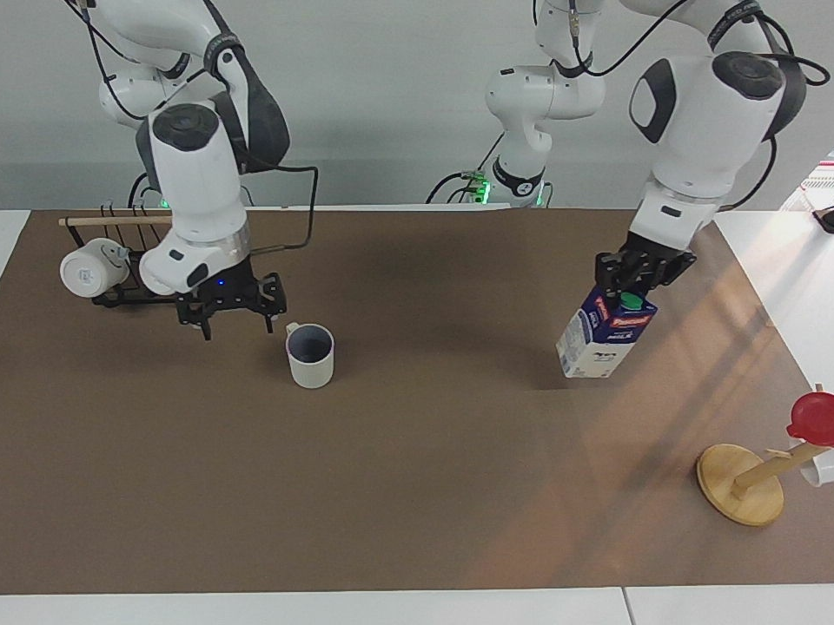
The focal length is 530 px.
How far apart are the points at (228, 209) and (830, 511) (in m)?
1.05
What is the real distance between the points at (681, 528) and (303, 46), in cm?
148.3
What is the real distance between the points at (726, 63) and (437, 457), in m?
0.66
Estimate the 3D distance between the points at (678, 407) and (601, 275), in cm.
40.3
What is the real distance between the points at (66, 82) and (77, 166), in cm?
31.8
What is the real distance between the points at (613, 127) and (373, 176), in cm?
84.5
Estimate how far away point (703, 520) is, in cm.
85.2
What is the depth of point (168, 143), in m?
0.54
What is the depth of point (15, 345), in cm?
101.5
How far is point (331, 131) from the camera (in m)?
1.79
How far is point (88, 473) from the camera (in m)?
0.88
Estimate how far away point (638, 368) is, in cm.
101.1
